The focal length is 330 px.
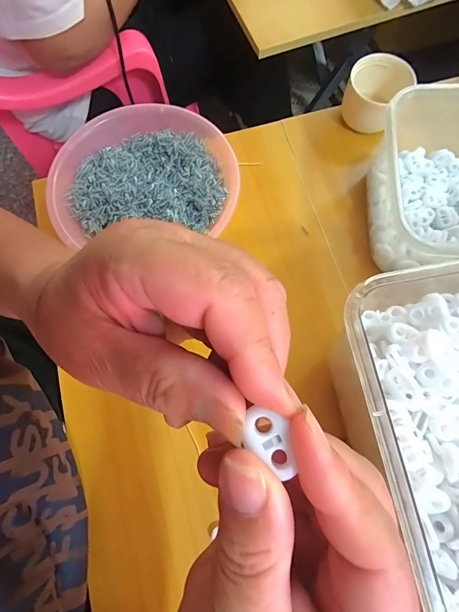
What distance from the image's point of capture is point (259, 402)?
0.095 metres

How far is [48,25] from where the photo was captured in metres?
0.390

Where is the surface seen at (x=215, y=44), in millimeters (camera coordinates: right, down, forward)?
(-26, -481, 609)

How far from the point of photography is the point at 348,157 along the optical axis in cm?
38.0

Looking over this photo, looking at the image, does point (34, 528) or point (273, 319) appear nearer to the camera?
point (273, 319)

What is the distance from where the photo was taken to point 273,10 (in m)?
0.463

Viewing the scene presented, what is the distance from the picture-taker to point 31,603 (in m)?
0.199

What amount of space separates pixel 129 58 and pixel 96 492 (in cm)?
56.0

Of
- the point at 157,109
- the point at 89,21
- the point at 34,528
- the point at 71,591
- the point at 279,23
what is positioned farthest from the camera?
the point at 279,23

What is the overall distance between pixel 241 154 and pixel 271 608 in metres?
0.388

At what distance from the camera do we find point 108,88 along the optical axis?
514mm

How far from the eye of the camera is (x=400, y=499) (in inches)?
6.24

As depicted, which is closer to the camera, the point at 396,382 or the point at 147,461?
the point at 396,382

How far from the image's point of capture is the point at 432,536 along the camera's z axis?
0.564 feet

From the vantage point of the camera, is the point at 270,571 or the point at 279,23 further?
the point at 279,23

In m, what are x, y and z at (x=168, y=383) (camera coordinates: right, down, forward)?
(-0.019, 0.024, 0.102)

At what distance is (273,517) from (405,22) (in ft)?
4.642

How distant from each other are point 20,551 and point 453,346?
11.59 inches

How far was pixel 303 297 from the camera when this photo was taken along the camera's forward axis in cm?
34.7

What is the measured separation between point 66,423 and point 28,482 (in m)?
0.093

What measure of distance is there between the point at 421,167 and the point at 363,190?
0.059 meters

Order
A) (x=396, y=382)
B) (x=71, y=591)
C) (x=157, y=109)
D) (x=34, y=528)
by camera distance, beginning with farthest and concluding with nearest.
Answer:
1. (x=157, y=109)
2. (x=71, y=591)
3. (x=34, y=528)
4. (x=396, y=382)

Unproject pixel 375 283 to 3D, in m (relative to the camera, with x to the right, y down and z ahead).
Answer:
(0.082, -0.013, 0.187)
